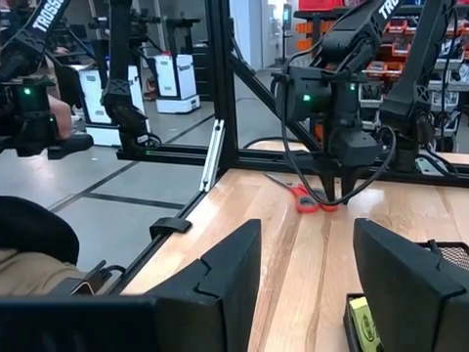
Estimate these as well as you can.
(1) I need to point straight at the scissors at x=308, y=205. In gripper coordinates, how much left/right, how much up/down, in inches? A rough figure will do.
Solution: right 2 inches, down 7 inches
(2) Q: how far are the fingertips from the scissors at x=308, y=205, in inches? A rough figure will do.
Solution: ~17 inches
